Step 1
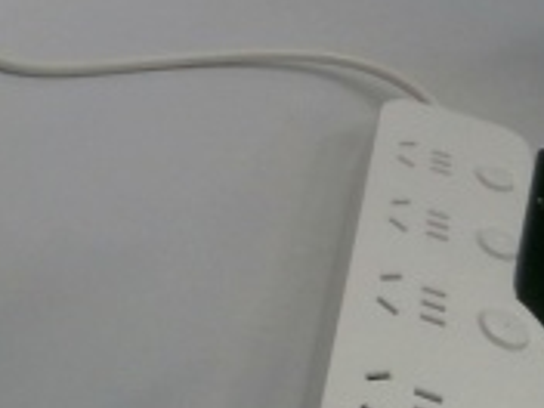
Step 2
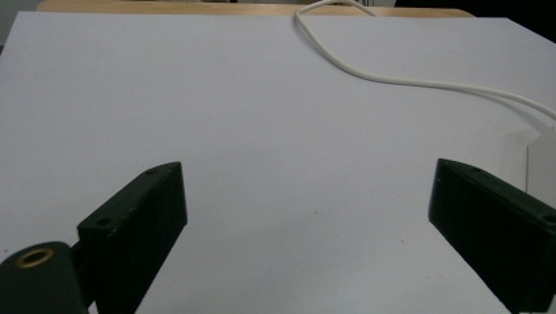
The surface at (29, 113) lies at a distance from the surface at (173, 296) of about 0.18 m.
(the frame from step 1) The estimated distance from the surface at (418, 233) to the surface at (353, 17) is 0.25 m.
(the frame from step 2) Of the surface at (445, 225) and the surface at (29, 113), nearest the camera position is the surface at (445, 225).
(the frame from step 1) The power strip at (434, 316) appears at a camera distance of 0.23 m.
